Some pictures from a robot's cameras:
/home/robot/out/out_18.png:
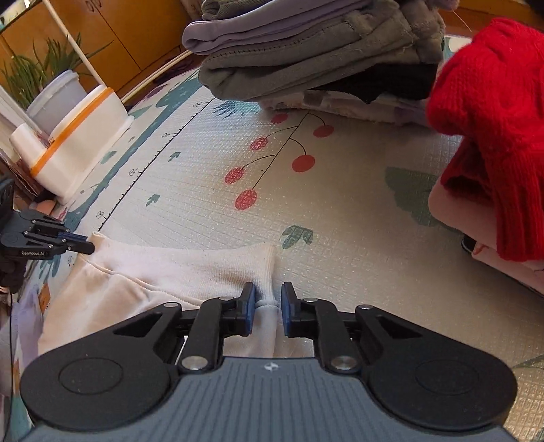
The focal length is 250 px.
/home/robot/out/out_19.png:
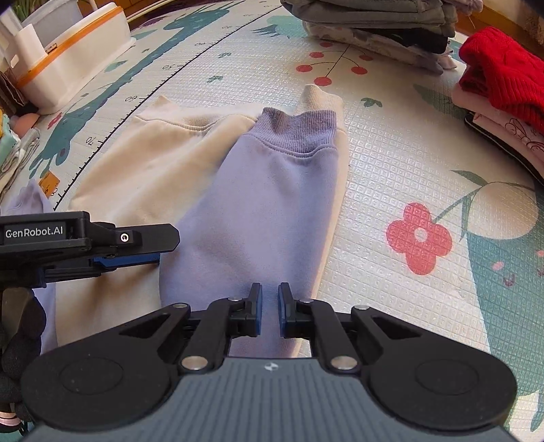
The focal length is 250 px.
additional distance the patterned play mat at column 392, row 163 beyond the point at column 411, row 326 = 14.8 cm
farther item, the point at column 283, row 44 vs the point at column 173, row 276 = The point at column 283, row 44
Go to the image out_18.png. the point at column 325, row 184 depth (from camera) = 21.7 cm
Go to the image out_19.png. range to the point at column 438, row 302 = 15.3 cm
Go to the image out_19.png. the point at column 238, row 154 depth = 20.6 cm
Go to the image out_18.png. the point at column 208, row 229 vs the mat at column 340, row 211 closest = The mat at column 340, row 211
